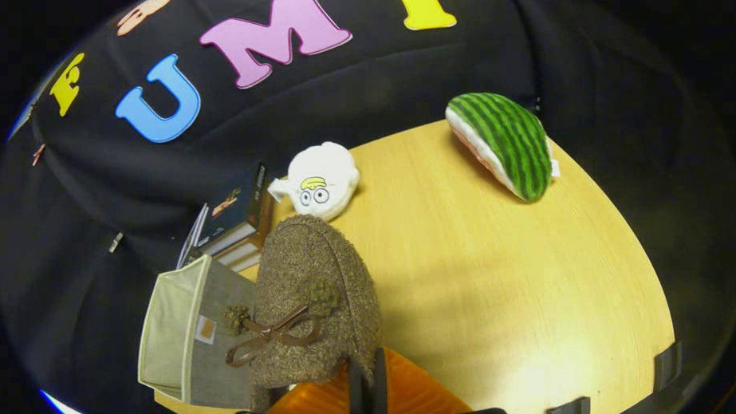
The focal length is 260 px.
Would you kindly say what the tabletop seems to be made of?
Light-coloured wood
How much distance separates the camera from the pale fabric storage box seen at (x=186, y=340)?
23.4 centimeters
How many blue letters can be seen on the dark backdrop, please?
There is one blue letter.
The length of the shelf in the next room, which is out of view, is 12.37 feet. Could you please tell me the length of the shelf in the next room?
The shelf in the next room is 12.37 feet long.
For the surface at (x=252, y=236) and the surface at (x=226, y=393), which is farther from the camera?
The surface at (x=252, y=236)
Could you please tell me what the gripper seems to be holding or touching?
A fuzzy brown item with a bow
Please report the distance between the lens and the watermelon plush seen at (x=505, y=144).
38.4 centimeters
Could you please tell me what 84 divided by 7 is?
Twelve
